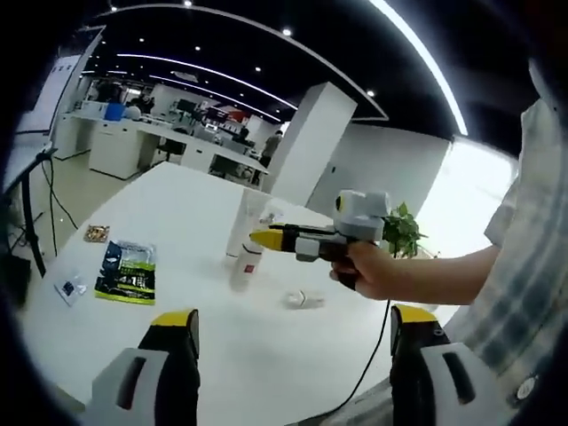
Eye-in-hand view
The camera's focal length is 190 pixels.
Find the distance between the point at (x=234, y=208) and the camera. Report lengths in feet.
2.4 feet
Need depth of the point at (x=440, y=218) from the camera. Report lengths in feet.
6.0 feet
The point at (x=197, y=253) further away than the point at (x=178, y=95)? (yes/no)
no
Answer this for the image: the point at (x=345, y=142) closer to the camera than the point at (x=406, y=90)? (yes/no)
no
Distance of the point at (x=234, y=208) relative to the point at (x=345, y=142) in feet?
11.5 feet
